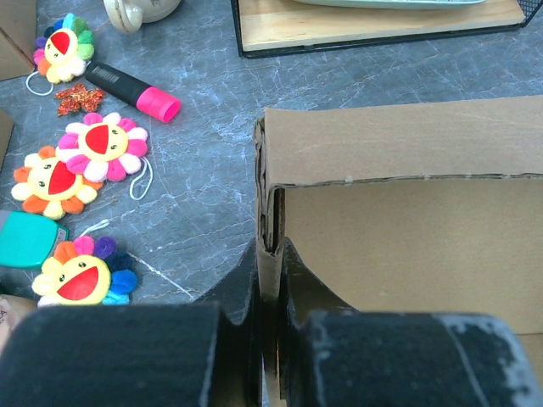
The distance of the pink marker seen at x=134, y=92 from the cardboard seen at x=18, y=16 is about 15.9 cm.
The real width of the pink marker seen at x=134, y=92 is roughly 2.5 cm.
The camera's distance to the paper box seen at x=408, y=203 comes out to 17.6 cm.
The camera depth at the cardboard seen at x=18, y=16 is 33.6 cm.
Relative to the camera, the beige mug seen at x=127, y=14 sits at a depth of 30.0 cm.
